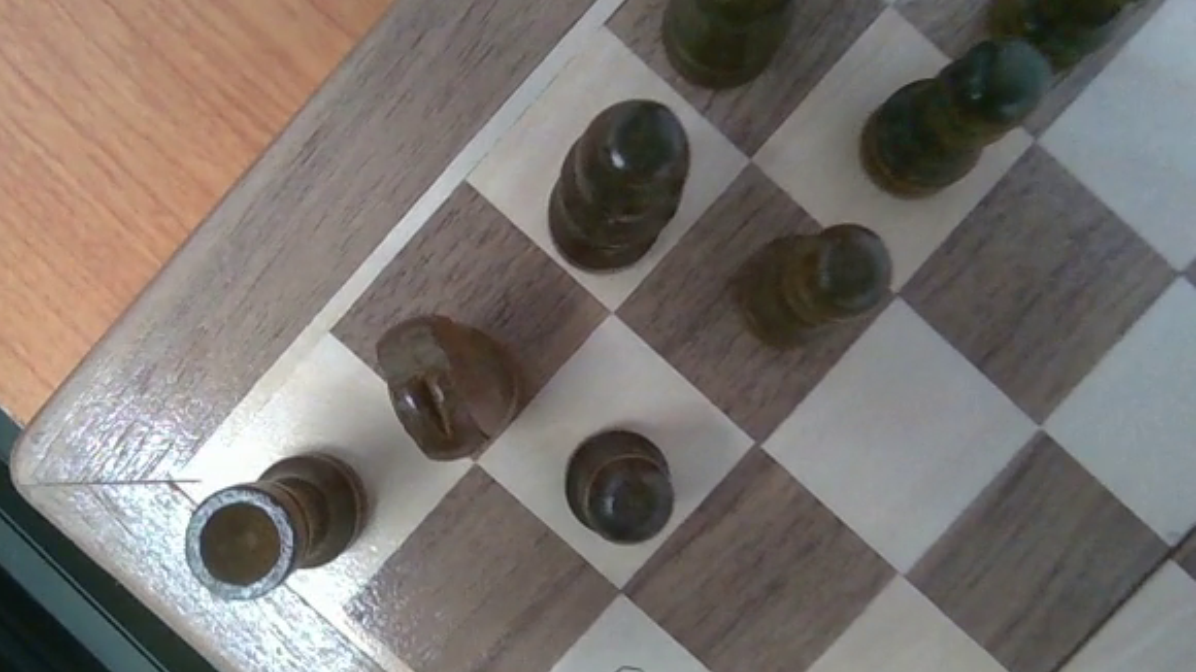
the dark pawn seen at (922, 141) real-world length = 2.6 centimeters.
the board depth = 12.4 centimeters.
